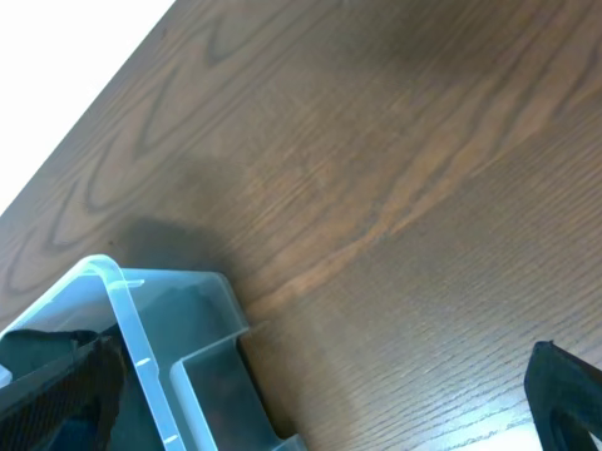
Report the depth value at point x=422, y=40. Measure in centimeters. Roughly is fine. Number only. 32
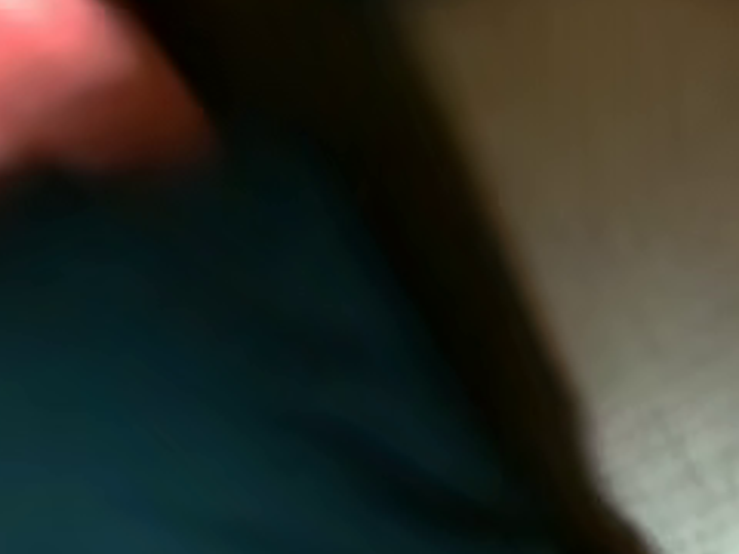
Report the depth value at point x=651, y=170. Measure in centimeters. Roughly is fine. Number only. 14
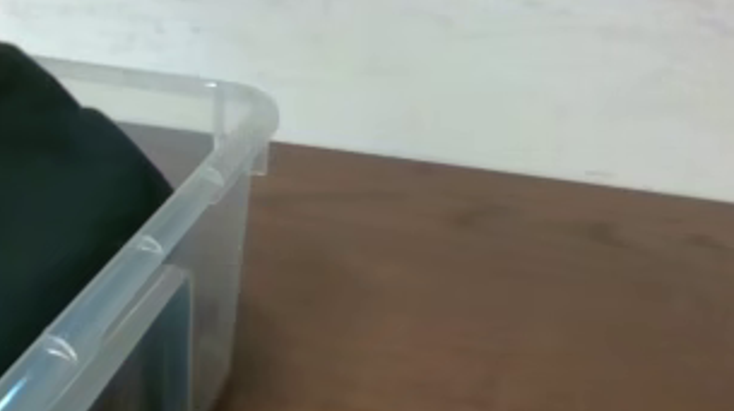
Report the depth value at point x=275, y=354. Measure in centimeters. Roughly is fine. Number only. 40
